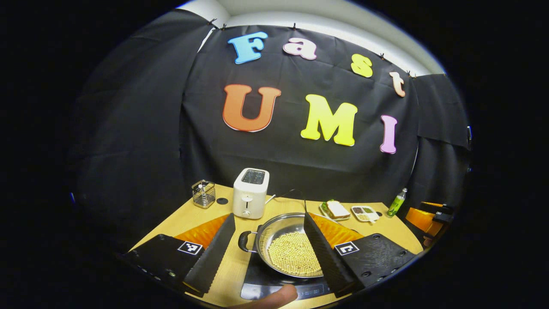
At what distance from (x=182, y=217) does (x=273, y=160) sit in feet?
1.827

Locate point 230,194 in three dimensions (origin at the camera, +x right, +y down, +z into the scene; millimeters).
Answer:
(-204, 204, 619)

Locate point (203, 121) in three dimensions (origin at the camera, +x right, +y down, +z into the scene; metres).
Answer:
(-0.402, -0.231, 0.695)

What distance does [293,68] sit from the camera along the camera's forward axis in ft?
2.201

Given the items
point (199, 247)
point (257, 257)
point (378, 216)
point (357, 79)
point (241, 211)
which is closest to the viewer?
point (199, 247)

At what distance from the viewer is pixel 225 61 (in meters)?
0.630

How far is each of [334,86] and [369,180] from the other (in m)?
0.737

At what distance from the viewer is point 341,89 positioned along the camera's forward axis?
0.685 meters

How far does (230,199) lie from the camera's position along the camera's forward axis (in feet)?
1.865

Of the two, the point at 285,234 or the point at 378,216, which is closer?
the point at 285,234

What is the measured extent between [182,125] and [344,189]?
111.8cm

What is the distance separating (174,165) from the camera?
0.669 meters

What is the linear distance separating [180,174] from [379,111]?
4.543 feet

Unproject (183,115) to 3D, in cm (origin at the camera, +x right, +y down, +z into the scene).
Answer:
(-55.1, -28.7, 67.5)

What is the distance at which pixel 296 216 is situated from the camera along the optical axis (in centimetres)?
36.2

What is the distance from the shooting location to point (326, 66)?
2.157 feet

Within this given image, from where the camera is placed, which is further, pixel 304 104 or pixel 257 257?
pixel 304 104

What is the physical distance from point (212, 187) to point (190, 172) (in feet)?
1.229

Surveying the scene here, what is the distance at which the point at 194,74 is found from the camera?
61.8 cm

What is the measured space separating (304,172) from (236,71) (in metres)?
0.803

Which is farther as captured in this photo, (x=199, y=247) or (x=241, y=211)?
(x=241, y=211)

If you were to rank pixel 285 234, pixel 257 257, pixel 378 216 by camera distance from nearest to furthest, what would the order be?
pixel 257 257, pixel 285 234, pixel 378 216

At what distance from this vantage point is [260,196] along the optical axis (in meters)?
0.444
